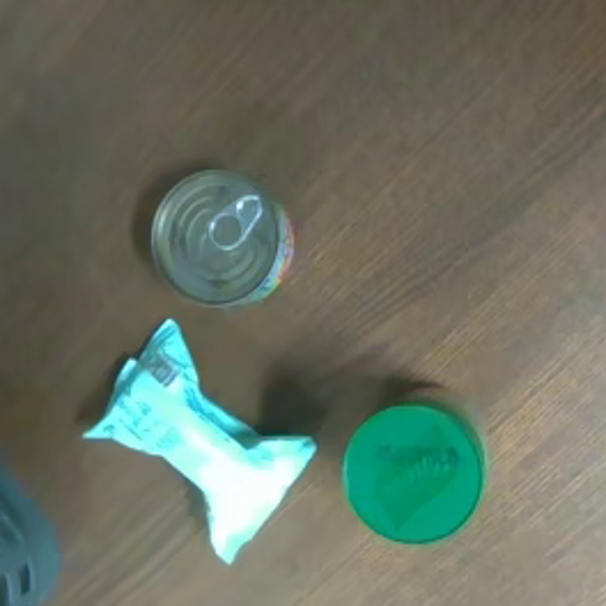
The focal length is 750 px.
When adding a border on one side to centre the green-lidded jar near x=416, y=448, which side gets the border, left or right? right
Suppose the green-lidded jar gets towed away from the packet near x=166, y=423. Which side of the green-lidded jar is at the back, right or left? left
With the camera held level facing north, which way from centre lies the packet near x=166, y=423, east or west? west
